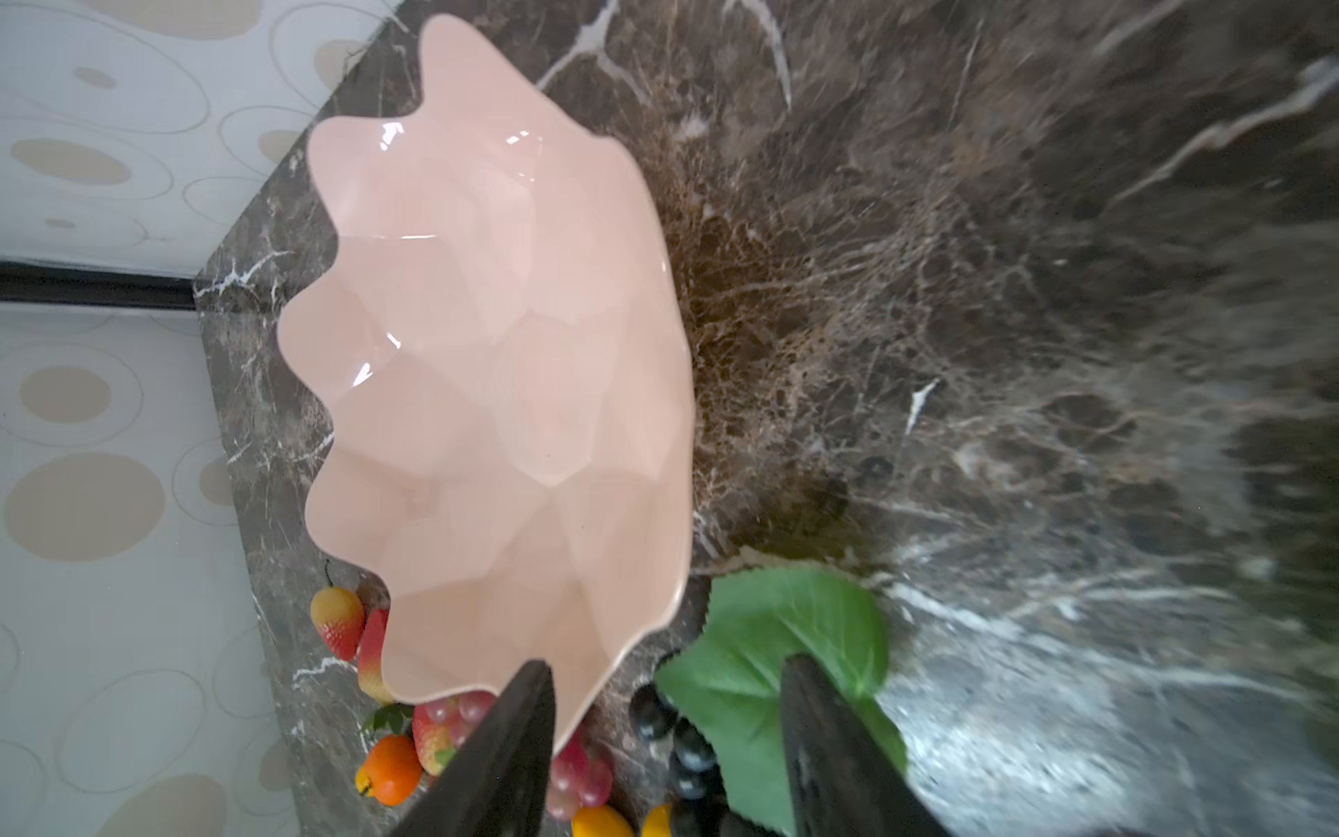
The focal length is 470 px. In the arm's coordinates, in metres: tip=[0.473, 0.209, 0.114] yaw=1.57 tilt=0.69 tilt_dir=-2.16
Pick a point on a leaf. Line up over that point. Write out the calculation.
Leaf: at (788, 612)
Spot straight below the gripper: (811, 534)
Gap right in the picture: about 0.002 m
Gap up in the picture: about -0.015 m
Picture right, in the arm's axes = (cos(yaw), sin(yaw)) = (cos(1.57), sin(1.57)) = (0.001, 1.000)
Picture up, in the arm's axes = (-sin(yaw), cos(yaw)) = (-1.000, 0.001)
Move = gap right * picture right + gap up * picture up = 0.002 * (0.001, 1.000) + (-0.015) * (-1.000, 0.001) = (0.015, 0.002) m
New position = tip + move = (0.473, 0.209) + (0.015, 0.002) = (0.488, 0.211) m
Length of the move = sqrt(0.015^2 + 0.002^2) = 0.015 m
Lined up to begin with (within 0.02 m)? 0.015 < 0.02, so yes
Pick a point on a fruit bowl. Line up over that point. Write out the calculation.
Fruit bowl: at (485, 344)
Spot straight below the gripper: (811, 534)
Gap right in the picture: about -0.171 m
Gap up in the picture: about 0.069 m
Picture right, in the arm's axes = (cos(yaw), sin(yaw)) = (cos(1.57), sin(1.57)) = (0.001, 1.000)
Picture up, in the arm's axes = (-sin(yaw), cos(yaw)) = (-1.000, 0.001)
Move = gap right * picture right + gap up * picture up = -0.171 * (0.001, 1.000) + 0.069 * (-1.000, 0.001) = (-0.069, -0.171) m
New position = tip + move = (0.473, 0.209) + (-0.069, -0.171) = (0.404, 0.038) m
Length of the move = sqrt((-0.069)^2 + (-0.171)^2) = 0.184 m
Lined up to begin with (within 0.02 m)? 0.184 >= 0.02, so no
